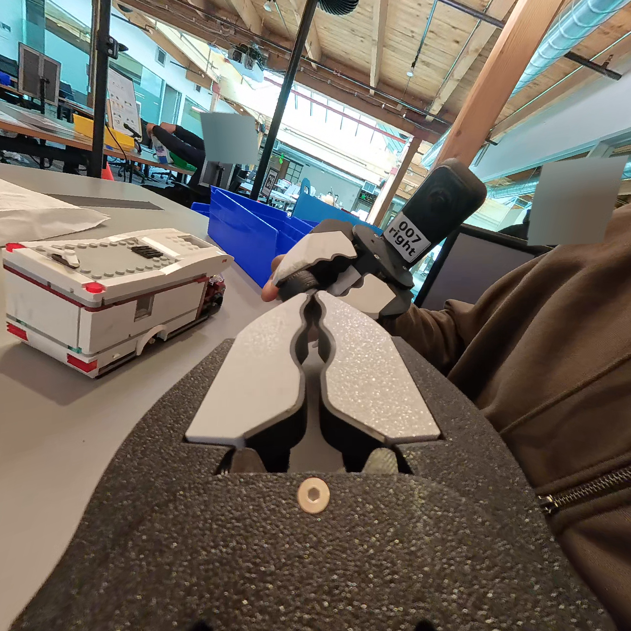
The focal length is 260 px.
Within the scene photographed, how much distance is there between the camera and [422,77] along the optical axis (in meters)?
4.411

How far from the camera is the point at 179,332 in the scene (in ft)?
0.875

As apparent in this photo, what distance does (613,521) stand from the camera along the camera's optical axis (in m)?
0.154

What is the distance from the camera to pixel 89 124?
73.39 inches

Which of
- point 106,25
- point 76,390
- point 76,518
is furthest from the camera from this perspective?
point 106,25

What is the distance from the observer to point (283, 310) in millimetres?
110

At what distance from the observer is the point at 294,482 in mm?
52

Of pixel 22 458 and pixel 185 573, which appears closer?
pixel 185 573

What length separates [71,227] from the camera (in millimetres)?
354

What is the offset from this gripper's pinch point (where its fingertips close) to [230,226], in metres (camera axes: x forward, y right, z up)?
(0.373, -0.166, 0.164)

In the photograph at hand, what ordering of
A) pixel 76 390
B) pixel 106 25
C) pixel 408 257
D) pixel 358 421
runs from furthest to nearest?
pixel 106 25 → pixel 408 257 → pixel 76 390 → pixel 358 421

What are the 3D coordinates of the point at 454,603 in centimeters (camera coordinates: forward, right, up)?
(3.8, 2.0, -4.1)

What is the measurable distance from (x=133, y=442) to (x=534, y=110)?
5440 millimetres

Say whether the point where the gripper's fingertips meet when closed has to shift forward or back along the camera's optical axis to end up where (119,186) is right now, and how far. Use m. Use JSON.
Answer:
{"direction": "forward", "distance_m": 0.525}

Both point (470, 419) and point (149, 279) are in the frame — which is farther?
point (149, 279)

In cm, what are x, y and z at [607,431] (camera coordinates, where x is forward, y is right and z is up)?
(17.5, 19.3, -7.7)

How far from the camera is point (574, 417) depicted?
0.193 m

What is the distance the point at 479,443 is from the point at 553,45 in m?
3.257

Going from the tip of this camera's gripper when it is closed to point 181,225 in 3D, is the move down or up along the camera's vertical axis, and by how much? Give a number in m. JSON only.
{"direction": "up", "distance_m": 0.189}

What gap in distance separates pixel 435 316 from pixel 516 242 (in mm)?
502

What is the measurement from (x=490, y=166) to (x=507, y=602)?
5676mm

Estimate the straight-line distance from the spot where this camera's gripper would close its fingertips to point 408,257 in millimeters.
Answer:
143

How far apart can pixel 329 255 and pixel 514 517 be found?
0.152m

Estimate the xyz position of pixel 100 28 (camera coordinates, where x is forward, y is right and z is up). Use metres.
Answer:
(0.568, -0.461, 0.615)

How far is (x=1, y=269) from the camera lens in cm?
24.4

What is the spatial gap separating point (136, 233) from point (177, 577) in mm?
266
